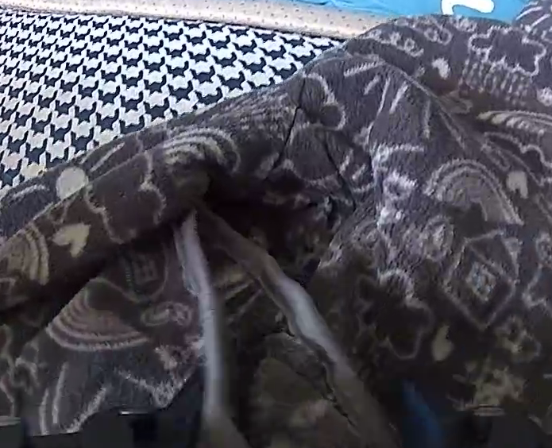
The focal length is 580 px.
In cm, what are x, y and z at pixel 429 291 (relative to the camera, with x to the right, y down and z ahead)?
(5.0, 2.2, 18.7)

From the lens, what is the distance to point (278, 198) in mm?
229

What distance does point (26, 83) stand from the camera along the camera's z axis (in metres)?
0.439

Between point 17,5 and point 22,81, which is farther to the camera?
point 17,5

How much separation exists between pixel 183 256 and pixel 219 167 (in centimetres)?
3.6

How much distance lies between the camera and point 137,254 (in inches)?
8.09

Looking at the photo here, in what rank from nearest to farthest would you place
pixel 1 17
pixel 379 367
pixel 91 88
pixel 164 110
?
pixel 379 367 < pixel 164 110 < pixel 91 88 < pixel 1 17

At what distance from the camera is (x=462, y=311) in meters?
0.189

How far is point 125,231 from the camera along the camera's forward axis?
0.668 ft

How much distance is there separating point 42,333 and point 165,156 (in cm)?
7.7

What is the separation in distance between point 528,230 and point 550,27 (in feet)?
0.463

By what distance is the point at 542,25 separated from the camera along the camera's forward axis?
0.285 metres

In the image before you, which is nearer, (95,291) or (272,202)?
(95,291)

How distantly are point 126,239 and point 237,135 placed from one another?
5.7 cm

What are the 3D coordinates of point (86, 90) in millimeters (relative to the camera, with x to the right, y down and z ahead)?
(-136, -96, 403)

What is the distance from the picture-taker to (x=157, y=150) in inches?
8.53

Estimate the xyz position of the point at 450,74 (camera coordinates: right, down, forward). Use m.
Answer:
(0.085, -0.074, 0.277)

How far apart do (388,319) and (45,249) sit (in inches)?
4.79

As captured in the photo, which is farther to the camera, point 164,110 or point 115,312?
point 164,110

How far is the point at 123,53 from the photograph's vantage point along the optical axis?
440 mm

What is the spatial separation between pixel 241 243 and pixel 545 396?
0.117m

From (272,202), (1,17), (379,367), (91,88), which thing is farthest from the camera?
(1,17)

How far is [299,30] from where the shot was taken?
1.378 feet
